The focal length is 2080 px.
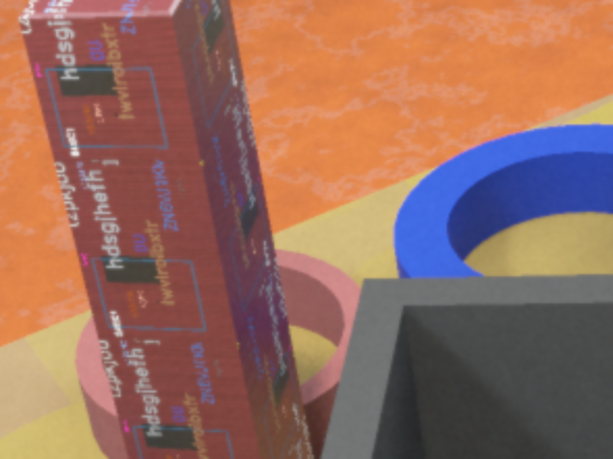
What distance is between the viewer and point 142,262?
50.6 cm

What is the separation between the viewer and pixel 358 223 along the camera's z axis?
725 millimetres

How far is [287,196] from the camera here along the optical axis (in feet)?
6.500

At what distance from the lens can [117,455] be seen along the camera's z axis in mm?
630

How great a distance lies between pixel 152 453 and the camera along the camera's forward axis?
543 mm

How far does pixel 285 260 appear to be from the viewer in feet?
2.200

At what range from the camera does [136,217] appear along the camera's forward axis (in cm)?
49.8

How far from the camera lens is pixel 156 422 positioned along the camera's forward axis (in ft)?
1.759
